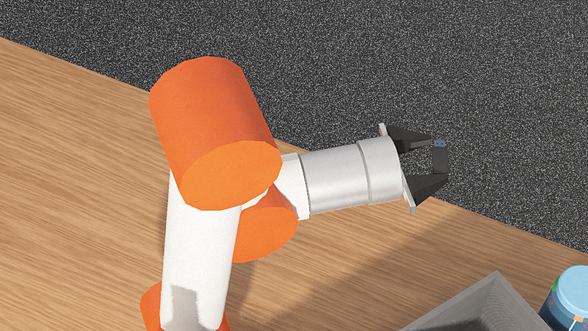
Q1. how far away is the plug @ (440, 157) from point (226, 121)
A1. About 31.9 centimetres.

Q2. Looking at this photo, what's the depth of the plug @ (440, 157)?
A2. About 103.3 centimetres.

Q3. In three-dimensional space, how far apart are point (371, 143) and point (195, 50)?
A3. About 193.6 centimetres.

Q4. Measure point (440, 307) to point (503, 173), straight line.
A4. About 153.8 centimetres.

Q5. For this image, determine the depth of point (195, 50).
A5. About 287.8 centimetres.

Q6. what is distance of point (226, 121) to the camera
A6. About 80.7 centimetres.

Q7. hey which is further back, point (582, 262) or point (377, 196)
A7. Point (582, 262).

